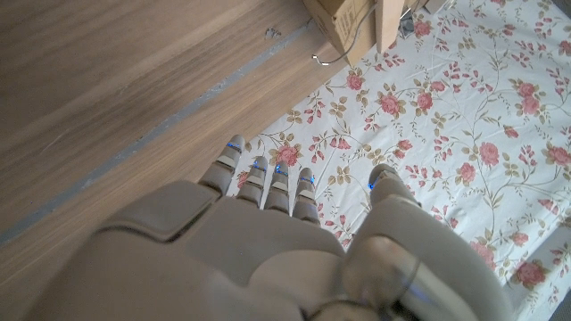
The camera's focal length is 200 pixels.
**Is it the case that the spot at pixel <521, 112> is closer to the camera than the box @ <344, 21>?**
No.

**distance camera the spot at pixel <422, 82>**
Approximately 591 mm.

**The spot at pixel <501, 68> — depth?**
Approximately 620 mm.

**At what distance from the camera does the spot at pixel <326, 61> appear?**
Approximately 437 mm.

**Tell me which of the spot at pixel <167, 169> and the spot at pixel <297, 127> is more distant from the lens.**
The spot at pixel <297, 127>.

**How far away does the spot at pixel <365, 51> sit from the point where this was shot?**
Approximately 309 mm.

